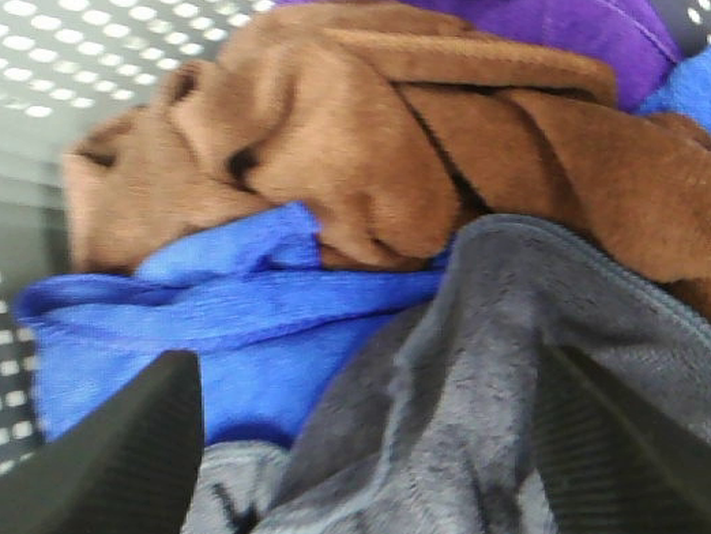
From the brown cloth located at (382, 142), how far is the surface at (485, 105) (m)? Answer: 0.033 m
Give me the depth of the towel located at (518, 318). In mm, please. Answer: 201 mm
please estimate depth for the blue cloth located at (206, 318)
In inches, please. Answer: 7.6 in
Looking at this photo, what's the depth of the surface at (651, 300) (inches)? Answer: 6.5 in
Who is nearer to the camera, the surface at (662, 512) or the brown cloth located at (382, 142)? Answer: the surface at (662, 512)
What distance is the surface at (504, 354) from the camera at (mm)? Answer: 198 mm
